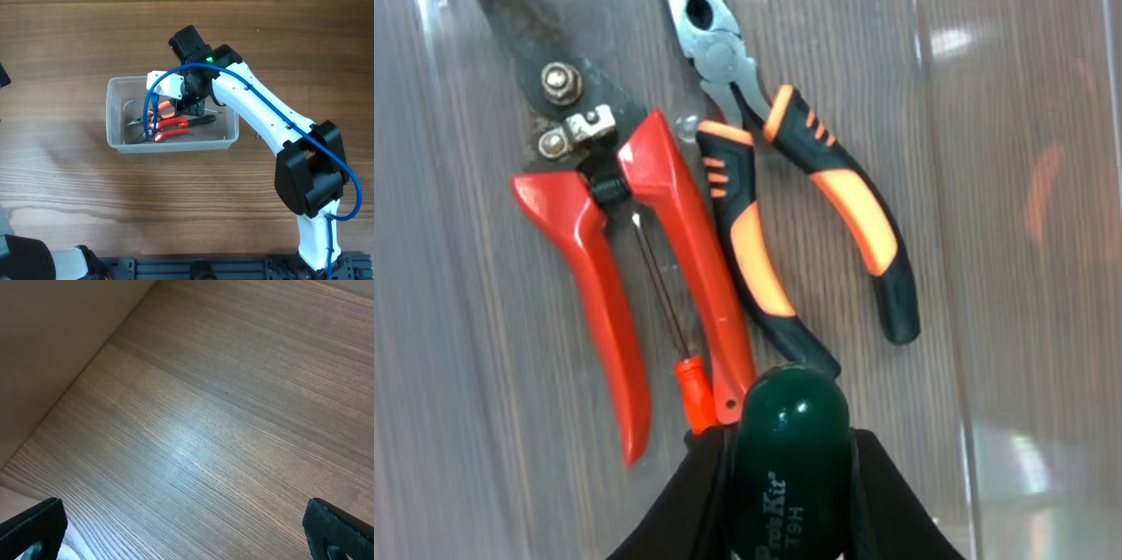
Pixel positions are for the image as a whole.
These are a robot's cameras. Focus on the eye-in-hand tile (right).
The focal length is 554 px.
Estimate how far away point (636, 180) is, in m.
0.17
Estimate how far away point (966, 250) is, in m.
0.20
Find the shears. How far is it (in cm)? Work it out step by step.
Pixel: (597, 287)
Opposite edges: (527, 214), (676, 152)
Apparent size = sqrt((676 - 527)**2 + (214 - 152)**2) = 161 px
Actual size ~ 4.9 cm
Depth = focal length * actual size / apparent size = 554 * 4.9 / 161 = 16.9 cm
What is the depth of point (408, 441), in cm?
18.3
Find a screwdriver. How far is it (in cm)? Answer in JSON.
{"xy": [792, 425], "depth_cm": 8.4}
